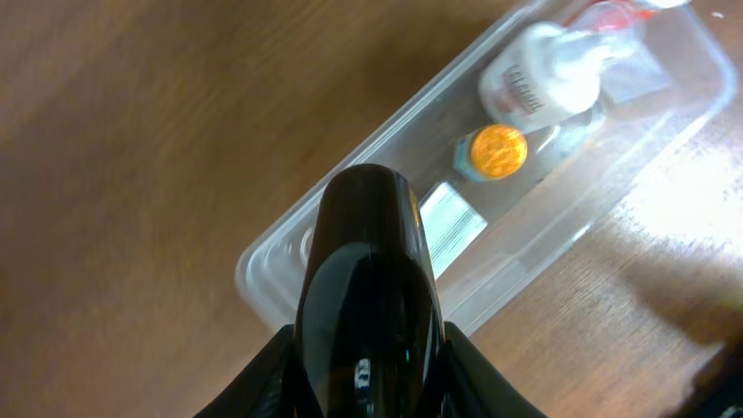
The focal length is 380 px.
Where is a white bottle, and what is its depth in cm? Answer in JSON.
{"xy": [540, 83], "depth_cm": 23.0}
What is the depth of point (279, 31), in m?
0.323
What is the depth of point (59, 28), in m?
0.319
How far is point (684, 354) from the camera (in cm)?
34.6
